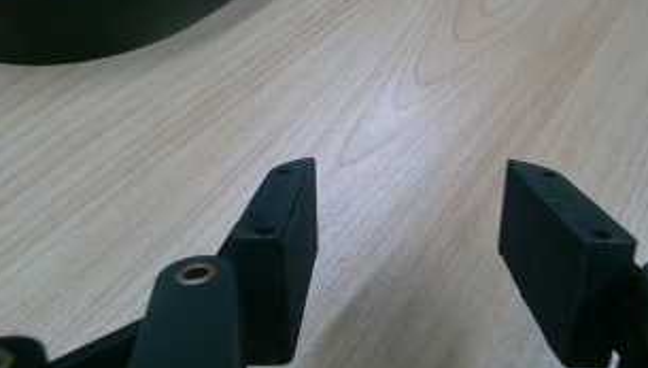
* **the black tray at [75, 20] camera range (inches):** 6.8
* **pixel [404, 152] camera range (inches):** 5.9
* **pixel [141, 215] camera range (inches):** 5.7
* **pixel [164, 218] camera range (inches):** 5.7
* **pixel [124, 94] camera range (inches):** 6.9
